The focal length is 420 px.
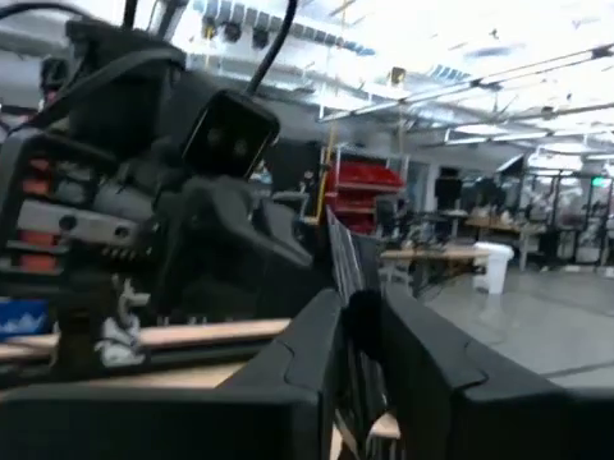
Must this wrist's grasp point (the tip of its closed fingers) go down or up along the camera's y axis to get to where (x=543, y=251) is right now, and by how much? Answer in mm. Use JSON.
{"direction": "down", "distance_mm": 251}

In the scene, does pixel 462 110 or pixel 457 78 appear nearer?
pixel 457 78

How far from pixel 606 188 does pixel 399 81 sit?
111.47 inches

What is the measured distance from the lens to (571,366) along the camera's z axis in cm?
274.0

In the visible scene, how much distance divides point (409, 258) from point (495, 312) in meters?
1.837

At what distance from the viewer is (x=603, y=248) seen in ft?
16.211

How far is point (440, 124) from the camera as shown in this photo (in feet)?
17.260

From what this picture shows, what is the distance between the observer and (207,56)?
449.4 centimetres

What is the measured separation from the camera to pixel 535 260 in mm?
5198

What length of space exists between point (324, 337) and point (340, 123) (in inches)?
215.84

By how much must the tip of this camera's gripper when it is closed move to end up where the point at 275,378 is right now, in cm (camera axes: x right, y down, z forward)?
(-1.8, 0.2, -4.9)

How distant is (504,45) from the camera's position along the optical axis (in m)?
4.164

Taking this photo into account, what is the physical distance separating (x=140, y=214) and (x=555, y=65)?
486.7cm

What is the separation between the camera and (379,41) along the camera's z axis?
431.9 centimetres

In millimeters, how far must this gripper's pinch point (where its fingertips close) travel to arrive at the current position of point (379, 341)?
12

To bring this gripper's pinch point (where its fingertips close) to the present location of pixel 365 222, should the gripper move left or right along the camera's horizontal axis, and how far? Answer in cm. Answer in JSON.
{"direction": "right", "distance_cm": 66.9}

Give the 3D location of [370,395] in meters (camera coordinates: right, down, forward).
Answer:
(0.016, 0.041, 0.101)

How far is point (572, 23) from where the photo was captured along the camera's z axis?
12.171 feet

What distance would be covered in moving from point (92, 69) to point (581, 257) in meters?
5.991

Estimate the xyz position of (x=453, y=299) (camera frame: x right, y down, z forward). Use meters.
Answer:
(1.539, 0.732, 4.278)

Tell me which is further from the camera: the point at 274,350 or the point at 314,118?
the point at 314,118

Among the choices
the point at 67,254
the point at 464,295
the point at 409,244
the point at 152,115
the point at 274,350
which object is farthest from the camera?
the point at 464,295

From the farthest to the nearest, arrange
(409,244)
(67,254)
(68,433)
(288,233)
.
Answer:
(409,244) → (288,233) → (67,254) → (68,433)

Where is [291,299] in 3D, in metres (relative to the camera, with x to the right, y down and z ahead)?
(-0.006, 0.027, 0.160)

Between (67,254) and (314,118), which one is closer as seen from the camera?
(67,254)

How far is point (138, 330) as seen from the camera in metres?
0.700

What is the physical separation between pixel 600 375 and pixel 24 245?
3339 mm
